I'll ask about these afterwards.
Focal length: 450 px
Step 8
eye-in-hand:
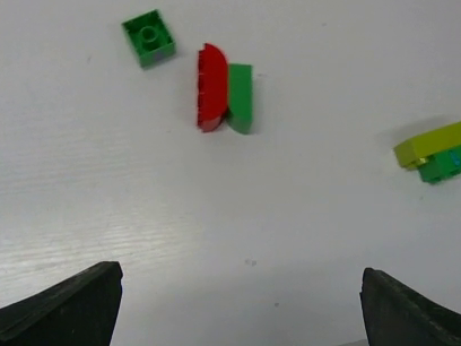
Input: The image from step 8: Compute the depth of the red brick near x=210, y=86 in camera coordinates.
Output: 0.340 m
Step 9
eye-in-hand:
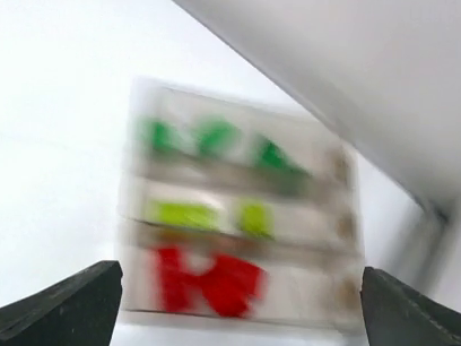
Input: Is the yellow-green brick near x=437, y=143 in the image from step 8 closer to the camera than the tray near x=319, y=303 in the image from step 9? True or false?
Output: true
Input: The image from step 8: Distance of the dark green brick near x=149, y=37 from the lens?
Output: 0.357 m
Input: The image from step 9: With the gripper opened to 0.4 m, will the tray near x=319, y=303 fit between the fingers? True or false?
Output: true
